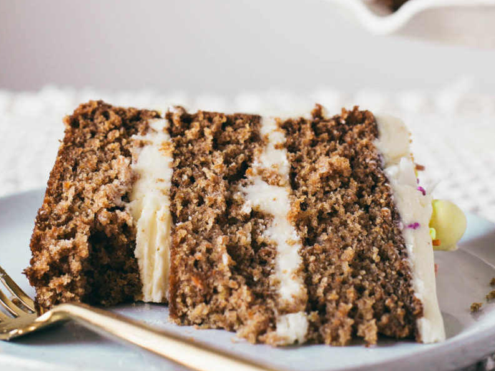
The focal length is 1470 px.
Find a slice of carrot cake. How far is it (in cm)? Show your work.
Location: (242, 222)
Edge pixels: (45, 198), (430, 246)
Apparent size = sqrt((430 - 45)^2 + (246 - 198)^2) = 388 px
Actual size ≈ 12.7 cm
Distance from the camera = focal length * actual size / apparent size = 1470 * 12.7 / 388 = 48.1 cm
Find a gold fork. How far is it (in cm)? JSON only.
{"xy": [119, 327], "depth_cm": 42.0}
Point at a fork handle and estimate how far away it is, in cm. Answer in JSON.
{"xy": [211, 363], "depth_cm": 39.6}
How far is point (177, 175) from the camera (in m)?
0.500
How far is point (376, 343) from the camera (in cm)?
43.8
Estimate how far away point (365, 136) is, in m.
0.510
